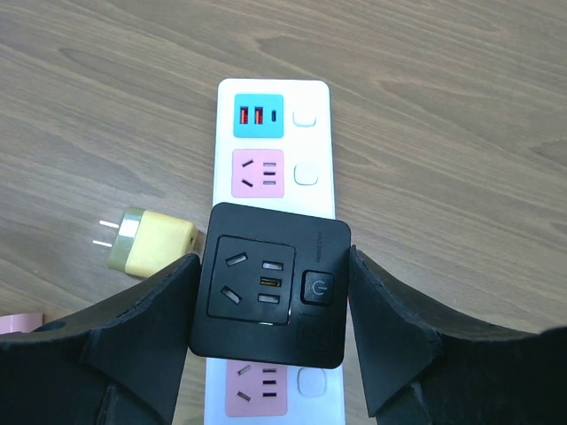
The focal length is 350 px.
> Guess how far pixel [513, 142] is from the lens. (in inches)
That's 11.0 inches.
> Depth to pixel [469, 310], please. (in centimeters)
Looks like 24.1 centimeters.
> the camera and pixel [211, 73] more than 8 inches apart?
Yes.
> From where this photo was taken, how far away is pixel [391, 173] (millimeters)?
265 millimeters or so.
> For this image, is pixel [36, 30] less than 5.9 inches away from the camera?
No.
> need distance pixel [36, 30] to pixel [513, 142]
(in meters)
I get 0.393 meters.
